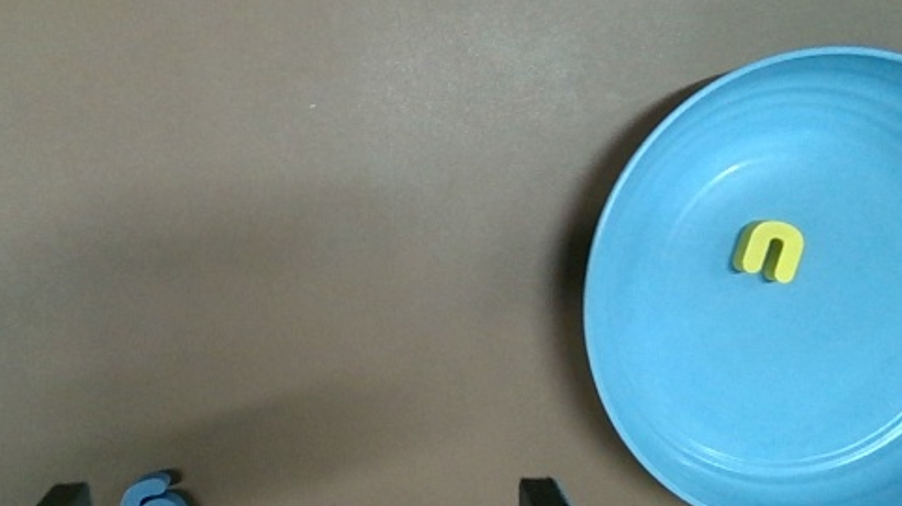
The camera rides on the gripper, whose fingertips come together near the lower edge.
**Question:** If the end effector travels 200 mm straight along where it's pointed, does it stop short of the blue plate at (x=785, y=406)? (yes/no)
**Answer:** No

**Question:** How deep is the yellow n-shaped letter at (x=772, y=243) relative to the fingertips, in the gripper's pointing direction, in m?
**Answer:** 0.140 m

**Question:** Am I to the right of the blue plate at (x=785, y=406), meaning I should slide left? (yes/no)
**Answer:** No

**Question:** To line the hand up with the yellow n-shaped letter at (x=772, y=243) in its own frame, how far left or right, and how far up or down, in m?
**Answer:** Right by 0.187 m, then up by 0.037 m

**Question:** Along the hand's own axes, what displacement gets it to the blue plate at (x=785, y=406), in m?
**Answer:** Right by 0.196 m, then down by 0.033 m, then forward by 0.137 m

